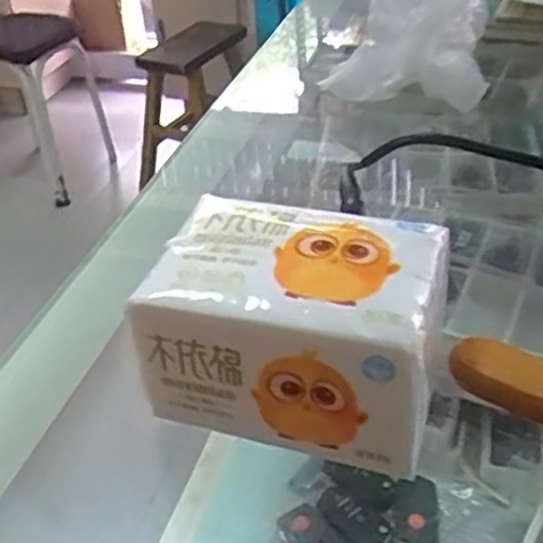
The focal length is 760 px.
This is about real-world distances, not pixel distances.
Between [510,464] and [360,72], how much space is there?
1.154 ft

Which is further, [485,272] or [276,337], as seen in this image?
[485,272]

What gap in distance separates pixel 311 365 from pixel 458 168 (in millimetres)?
569

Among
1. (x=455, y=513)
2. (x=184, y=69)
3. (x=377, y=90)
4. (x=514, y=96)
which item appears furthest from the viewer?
(x=184, y=69)

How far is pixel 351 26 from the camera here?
2440 mm

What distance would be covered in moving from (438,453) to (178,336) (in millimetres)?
436

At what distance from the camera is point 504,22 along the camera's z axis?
687 millimetres

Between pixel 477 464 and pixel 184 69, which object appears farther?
pixel 184 69

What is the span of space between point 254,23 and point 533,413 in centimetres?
210.5

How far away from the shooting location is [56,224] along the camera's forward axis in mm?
2196

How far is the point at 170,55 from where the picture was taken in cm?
198.0

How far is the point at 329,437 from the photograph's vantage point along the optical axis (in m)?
0.305

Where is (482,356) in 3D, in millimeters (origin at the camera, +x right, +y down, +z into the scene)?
(92, 37, 336)

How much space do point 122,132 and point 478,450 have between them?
6.163ft

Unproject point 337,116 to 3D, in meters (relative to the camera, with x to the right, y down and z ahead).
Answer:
(0.079, -0.186, 0.905)

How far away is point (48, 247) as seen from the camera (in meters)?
2.242

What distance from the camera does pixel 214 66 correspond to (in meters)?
2.037

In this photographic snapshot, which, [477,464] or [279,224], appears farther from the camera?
[477,464]

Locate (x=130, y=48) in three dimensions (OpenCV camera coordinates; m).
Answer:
(-0.514, -0.814, 2.729)

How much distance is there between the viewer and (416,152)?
2.685ft

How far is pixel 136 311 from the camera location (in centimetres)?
29.8

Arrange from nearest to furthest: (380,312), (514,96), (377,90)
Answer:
(380,312) → (377,90) → (514,96)

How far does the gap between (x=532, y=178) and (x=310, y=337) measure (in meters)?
0.572
